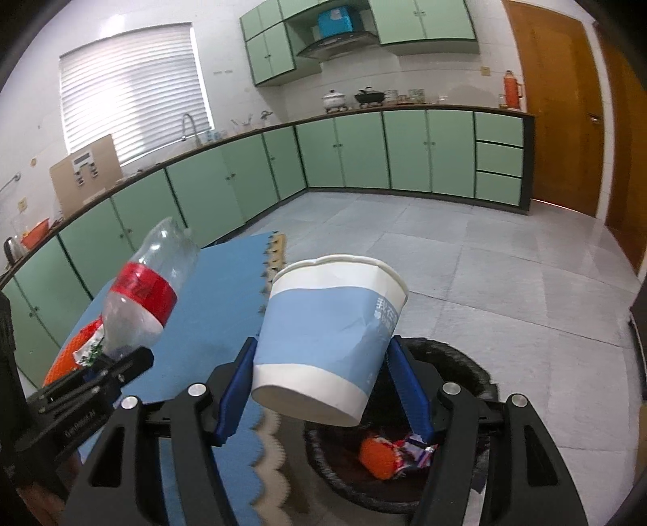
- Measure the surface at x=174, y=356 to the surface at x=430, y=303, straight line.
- It's about 94.8 centimetres.
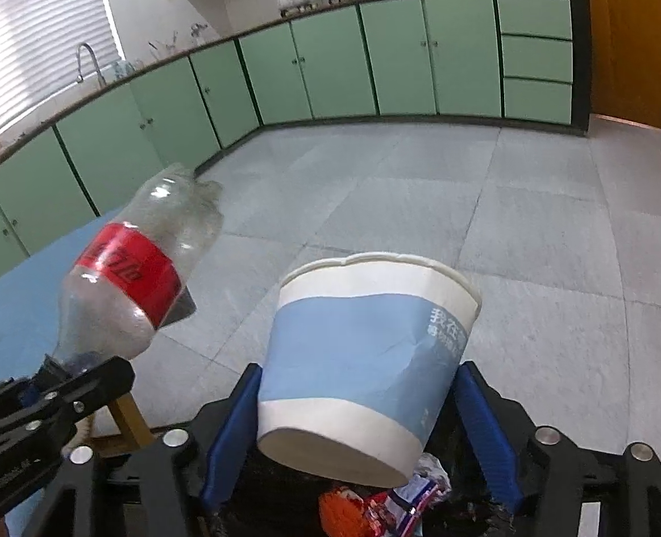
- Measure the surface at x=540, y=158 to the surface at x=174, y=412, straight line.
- It's about 165.7 centimetres.
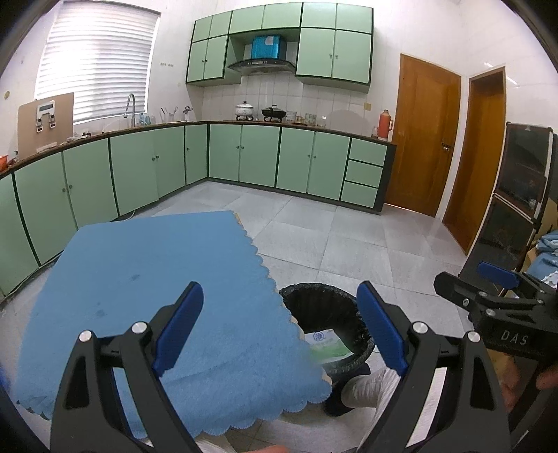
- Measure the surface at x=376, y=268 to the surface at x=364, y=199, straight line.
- It's about 104.6 centimetres.
